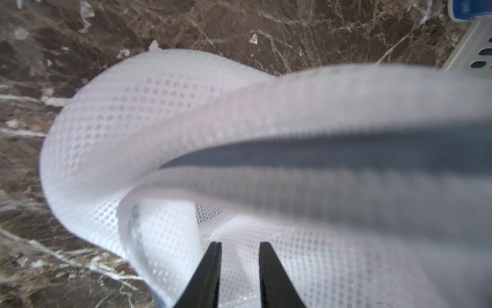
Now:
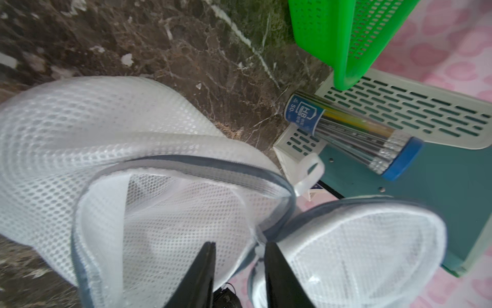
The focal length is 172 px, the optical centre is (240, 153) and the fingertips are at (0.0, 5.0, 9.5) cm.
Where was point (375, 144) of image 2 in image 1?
out of view
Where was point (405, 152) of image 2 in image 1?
out of view
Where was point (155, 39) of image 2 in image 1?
[171, 3]
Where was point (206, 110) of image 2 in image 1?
[278, 72]
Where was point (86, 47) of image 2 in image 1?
[114, 57]
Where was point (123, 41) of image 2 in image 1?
[141, 29]
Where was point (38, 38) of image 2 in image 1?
[78, 69]
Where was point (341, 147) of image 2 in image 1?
out of view
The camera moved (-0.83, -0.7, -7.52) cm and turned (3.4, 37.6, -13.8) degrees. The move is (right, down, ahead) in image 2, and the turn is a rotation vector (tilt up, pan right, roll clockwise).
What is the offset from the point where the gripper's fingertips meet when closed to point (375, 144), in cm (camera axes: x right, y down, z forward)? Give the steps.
In image 1: out of view, so can't triangulate
Estimated depth ≈ 25.3 cm
Right of the camera = (x − centre x) × depth ÷ focal length = (375 − 240) × 25.3 ÷ 172 = 19.9 cm
Down from the camera = (y − centre y) × depth ÷ focal length = (144 − 153) × 25.3 ÷ 172 = -1.3 cm
Offset = (right, down, depth) − fingertips = (19.9, -1.3, 25.3) − (0.0, 5.0, 9.5) = (19.9, -6.3, 15.8) cm
Between the fingers? no
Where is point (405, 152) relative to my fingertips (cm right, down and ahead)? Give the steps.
In image 1: out of view, so can't triangulate
Estimated depth ≈ 23.4 cm
Right of the camera ≈ 22.6 cm
Down from the camera ≈ -0.1 cm
Offset = (right, down, depth) − fingertips = (22.6, -0.1, 23.4) − (0.0, 5.0, 9.5) = (22.6, -5.1, 13.9) cm
Between the fingers? no
